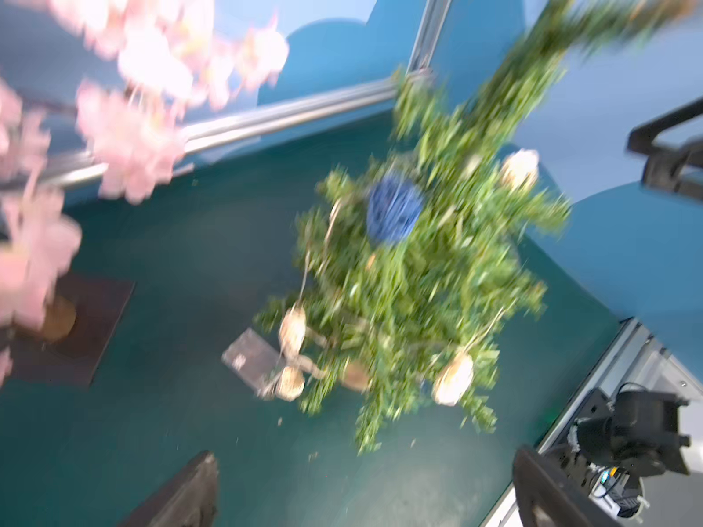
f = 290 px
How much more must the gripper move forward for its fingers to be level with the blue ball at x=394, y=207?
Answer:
approximately 0.086 metres
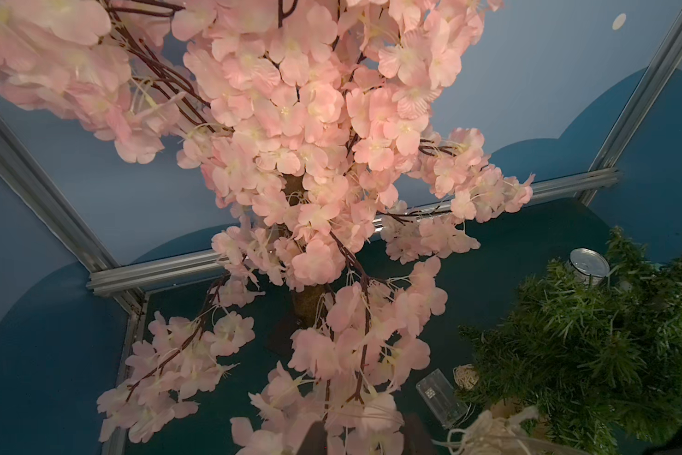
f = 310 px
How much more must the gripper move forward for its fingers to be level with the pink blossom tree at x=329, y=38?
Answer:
approximately 0.209 metres
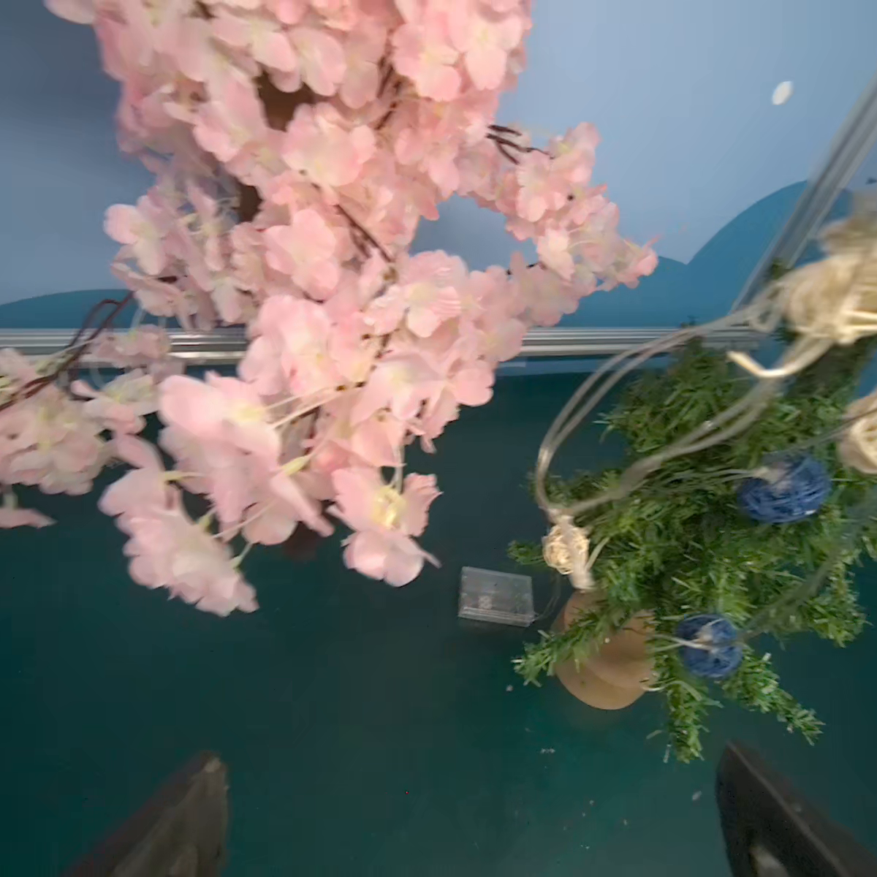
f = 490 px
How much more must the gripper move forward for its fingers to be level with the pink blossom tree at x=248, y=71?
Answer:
approximately 0.241 metres
